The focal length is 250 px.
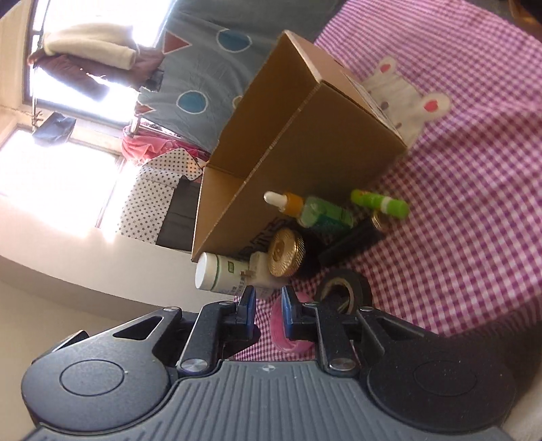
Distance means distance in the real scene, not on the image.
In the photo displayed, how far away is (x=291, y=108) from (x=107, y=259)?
0.932 metres

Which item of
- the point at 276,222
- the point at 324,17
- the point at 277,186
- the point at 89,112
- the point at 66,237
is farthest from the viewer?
the point at 89,112

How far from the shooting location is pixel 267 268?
12.14 inches

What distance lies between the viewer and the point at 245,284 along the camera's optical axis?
1.054 ft

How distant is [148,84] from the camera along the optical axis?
102.7 cm

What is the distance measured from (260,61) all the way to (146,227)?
3.810ft

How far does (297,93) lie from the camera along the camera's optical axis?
345 millimetres

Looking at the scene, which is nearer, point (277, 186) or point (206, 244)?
point (277, 186)

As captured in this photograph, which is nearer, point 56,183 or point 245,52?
point 245,52

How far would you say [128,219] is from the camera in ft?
3.570

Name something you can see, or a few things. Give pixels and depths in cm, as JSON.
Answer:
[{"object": "box", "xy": [280, 163], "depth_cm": 20.9}]

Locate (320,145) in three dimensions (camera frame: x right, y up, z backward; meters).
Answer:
(0.042, 0.070, -0.194)

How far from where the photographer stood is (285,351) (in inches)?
9.87

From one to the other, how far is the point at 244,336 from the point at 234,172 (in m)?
0.431

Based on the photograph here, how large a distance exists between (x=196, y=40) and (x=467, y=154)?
1.573m

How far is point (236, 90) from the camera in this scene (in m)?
1.463

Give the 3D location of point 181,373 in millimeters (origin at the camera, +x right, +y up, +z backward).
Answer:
(-22, -36, -55)

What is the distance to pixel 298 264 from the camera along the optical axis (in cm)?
25.9
